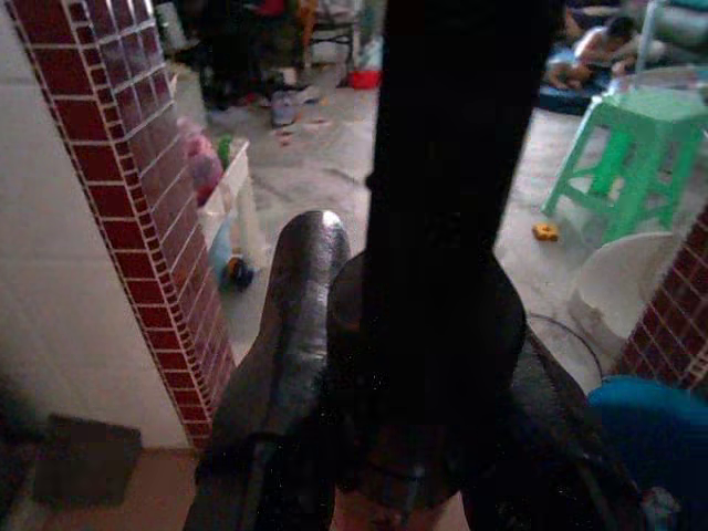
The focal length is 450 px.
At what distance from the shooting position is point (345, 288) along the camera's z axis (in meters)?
0.066

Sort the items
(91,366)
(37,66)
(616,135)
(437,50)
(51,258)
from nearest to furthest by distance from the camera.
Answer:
(437,50), (37,66), (51,258), (91,366), (616,135)

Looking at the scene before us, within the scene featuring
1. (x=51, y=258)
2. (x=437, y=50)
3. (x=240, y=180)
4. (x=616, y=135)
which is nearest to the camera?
(x=437, y=50)

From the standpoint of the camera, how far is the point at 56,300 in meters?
0.665

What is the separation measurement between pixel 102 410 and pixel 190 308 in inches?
13.03

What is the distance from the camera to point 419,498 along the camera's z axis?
72 mm

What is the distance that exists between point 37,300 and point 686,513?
3.650ft

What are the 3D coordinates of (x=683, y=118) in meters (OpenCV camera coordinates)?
(0.904, -0.406, 1.257)

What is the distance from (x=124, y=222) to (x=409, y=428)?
584mm

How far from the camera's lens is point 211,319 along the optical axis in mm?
825

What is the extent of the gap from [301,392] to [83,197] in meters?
0.586

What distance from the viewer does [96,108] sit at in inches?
18.72

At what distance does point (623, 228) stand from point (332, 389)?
1.558 meters

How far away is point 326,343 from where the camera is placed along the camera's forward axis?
0.216ft

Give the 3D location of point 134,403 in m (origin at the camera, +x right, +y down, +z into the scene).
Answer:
(-0.412, 0.256, 0.831)

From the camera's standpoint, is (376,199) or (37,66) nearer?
(376,199)

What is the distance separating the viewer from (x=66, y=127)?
48.7cm

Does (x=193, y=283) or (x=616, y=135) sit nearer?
(x=193, y=283)

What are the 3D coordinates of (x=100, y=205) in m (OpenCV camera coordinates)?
(-0.312, -0.072, 0.546)

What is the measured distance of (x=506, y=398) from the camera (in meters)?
0.064

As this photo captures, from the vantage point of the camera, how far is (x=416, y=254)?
0.060 m

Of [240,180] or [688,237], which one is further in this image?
[240,180]

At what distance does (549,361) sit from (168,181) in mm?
647
